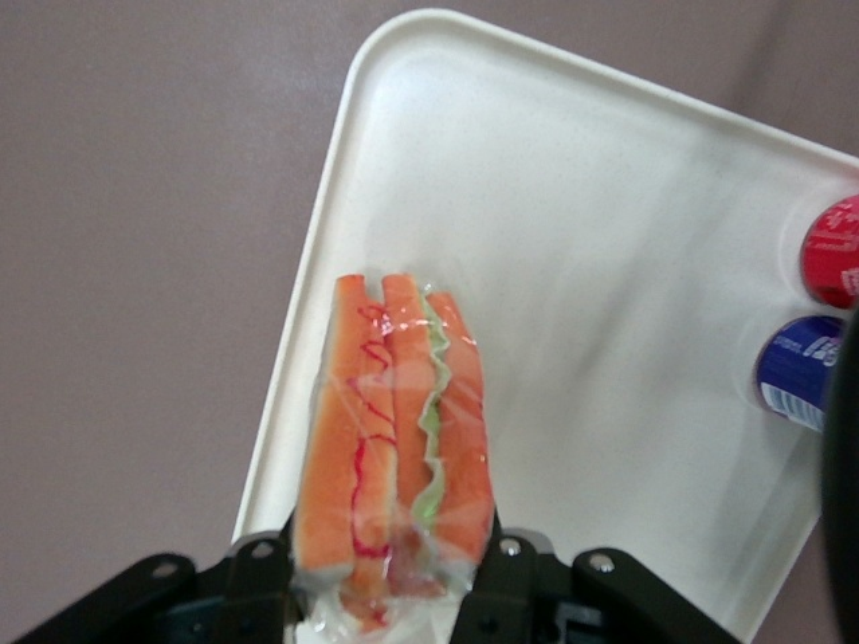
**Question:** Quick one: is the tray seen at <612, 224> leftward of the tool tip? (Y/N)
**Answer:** N

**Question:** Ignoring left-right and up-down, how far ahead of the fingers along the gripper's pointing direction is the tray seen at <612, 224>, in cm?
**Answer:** 7.7 cm in the pointing direction.

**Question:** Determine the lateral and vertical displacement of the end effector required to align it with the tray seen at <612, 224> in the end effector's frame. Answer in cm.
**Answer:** Move the gripper 8.5 cm to the right and 8.6 cm up.

